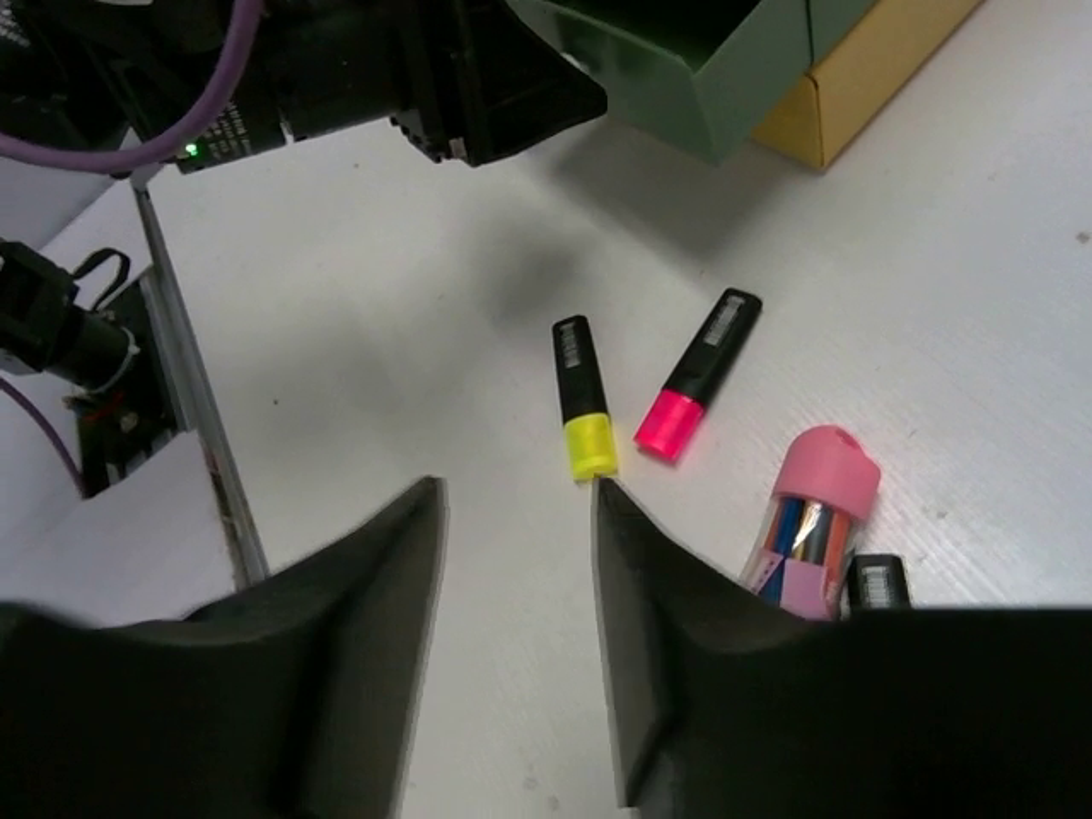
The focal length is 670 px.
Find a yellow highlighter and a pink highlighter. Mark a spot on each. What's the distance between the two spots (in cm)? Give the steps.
Yellow highlighter: at (580, 418), depth ≈ 38.0 cm
Pink highlighter: at (698, 377), depth ≈ 36.0 cm
Offset in the image plane ≈ 6.6 cm
Depth offset = 38.0 - 36.0 = 2.0 cm
Distance = √(offset in the image plane² + depth offset²) = √(6.6² + 2.0²) = 6.9 cm
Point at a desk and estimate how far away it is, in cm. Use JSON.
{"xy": [429, 342], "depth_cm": 47.4}
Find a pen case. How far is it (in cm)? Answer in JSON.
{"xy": [811, 521], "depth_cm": 28.7}
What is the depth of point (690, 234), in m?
0.419
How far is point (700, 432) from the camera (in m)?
0.364
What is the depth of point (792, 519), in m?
0.291
